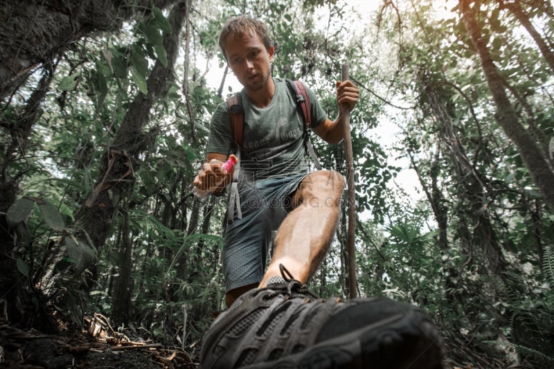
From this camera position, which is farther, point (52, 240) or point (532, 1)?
point (532, 1)

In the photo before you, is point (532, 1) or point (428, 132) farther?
point (428, 132)

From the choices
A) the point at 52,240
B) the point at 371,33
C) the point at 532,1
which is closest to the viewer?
the point at 52,240

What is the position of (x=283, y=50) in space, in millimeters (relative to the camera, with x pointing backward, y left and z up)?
(-5230, -111, 2254)

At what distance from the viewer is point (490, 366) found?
2.27m

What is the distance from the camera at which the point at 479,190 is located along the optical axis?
4.14m

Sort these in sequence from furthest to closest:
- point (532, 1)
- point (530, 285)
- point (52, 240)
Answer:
point (530, 285), point (532, 1), point (52, 240)

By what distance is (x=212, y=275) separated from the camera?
416cm

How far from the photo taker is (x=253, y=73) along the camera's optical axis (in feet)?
6.12

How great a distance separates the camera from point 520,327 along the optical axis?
2996mm

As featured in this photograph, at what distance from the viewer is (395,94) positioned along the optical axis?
638 cm

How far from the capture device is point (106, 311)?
151 inches

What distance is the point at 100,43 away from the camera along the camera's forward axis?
6.76 ft

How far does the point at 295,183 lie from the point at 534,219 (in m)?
3.53

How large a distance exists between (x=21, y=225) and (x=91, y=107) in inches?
175

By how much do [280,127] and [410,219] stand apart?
433 cm

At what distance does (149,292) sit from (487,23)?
15.7 feet

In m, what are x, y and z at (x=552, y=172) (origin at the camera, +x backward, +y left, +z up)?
(-2.16, -1.92, 0.08)

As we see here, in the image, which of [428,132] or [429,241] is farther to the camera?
[428,132]

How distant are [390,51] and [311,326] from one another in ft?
21.9

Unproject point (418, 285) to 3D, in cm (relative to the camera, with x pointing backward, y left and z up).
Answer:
(-373, -170, -122)

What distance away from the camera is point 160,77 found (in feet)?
10.3

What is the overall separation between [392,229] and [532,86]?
88.7 inches
